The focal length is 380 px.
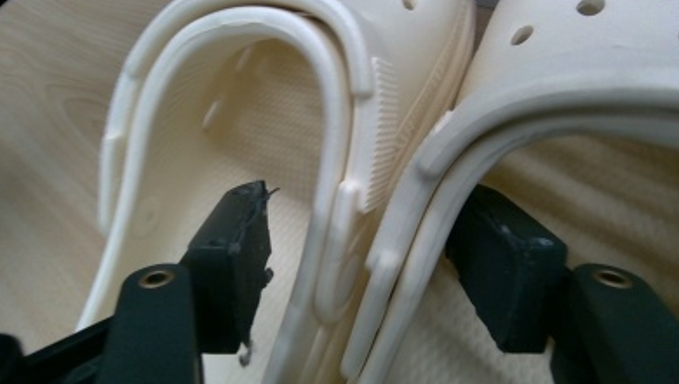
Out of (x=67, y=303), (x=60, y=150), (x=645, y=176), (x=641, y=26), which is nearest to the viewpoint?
(x=641, y=26)

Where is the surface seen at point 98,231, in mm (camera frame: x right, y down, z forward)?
(-131, 22, 201)

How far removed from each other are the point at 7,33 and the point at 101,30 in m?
0.106

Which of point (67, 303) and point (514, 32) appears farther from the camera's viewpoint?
point (67, 303)

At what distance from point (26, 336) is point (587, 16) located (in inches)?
10.58

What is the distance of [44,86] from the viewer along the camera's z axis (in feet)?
0.876

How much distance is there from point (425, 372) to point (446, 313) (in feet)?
0.075

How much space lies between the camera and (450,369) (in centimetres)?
13.8

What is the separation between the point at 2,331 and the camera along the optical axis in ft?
0.620

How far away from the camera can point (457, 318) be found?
14.4 cm

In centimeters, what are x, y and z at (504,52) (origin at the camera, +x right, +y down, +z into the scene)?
(4.9, -4.2, 11.4)

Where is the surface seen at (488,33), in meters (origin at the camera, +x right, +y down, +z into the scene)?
(0.050, -0.053, 0.127)

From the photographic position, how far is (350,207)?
0.312ft

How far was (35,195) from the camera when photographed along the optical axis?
8.80 inches

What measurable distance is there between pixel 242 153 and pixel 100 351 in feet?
0.472

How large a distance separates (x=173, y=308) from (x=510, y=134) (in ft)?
0.223

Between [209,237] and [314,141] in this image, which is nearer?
[209,237]

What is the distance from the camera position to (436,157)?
0.074 meters

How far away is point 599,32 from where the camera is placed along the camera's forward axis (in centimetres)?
10.4

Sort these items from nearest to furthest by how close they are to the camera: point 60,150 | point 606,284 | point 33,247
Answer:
1. point 606,284
2. point 33,247
3. point 60,150

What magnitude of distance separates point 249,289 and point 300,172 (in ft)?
0.360

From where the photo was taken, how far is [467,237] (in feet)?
0.287

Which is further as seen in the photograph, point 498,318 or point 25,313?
point 25,313
